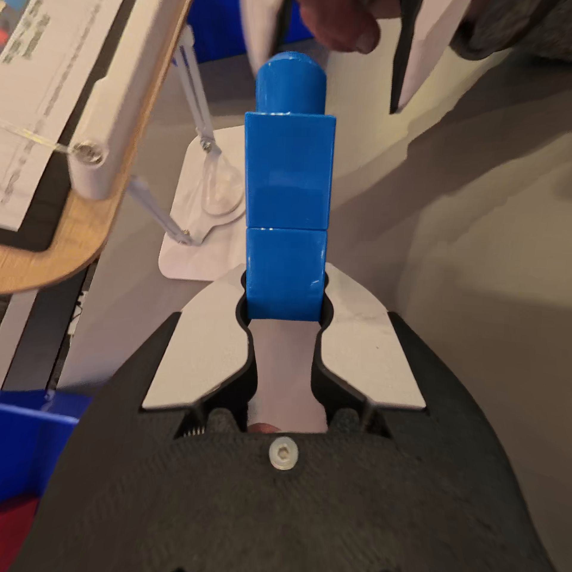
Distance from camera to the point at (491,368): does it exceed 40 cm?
no
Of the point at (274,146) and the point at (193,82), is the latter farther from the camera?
yes
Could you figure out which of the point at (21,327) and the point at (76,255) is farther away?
the point at (21,327)
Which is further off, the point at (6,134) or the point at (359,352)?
the point at (6,134)
